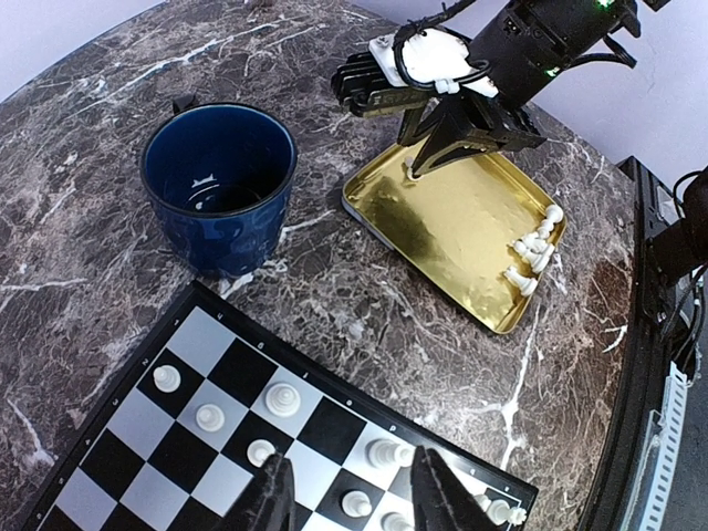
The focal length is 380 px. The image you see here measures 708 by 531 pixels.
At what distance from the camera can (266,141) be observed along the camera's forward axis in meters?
0.230

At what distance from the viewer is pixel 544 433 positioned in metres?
0.250

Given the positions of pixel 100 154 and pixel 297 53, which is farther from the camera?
pixel 297 53

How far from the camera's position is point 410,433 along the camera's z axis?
8.59 inches

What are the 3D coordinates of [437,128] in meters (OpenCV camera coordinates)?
(0.064, -0.095, 0.245)

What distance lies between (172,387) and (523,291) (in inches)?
10.59

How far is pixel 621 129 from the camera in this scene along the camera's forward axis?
18.25 inches

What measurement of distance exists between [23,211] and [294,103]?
0.271 m

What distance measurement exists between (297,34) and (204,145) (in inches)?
10.72

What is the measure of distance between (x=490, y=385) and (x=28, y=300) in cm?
35.0

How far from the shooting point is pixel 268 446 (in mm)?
194

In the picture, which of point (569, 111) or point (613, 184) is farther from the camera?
point (569, 111)

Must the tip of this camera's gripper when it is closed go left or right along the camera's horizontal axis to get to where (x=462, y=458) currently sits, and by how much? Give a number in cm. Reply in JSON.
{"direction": "right", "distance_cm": 7.4}

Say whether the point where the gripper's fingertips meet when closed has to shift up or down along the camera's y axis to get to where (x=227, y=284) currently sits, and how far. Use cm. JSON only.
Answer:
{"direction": "up", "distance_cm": 4.2}

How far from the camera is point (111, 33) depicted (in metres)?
0.356

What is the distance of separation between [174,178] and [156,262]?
0.063m

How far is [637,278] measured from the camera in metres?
0.352

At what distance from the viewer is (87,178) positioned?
0.264 m

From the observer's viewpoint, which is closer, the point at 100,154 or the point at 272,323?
the point at 272,323

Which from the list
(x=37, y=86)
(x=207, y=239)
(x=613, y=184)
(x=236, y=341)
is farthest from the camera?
(x=613, y=184)

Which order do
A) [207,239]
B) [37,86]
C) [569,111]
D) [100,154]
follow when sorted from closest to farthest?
[207,239] → [100,154] → [37,86] → [569,111]

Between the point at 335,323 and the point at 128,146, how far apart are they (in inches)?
9.26

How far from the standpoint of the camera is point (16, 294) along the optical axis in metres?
0.209

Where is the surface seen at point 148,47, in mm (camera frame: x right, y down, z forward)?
(-230, -257, 352)

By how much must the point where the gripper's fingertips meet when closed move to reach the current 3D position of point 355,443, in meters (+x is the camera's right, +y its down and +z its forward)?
(0.004, 0.050, 0.116)

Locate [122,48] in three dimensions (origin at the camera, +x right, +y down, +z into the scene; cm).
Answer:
(-26.4, -25.9, 34.5)

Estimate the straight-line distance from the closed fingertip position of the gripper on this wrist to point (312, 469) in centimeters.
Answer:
12.3
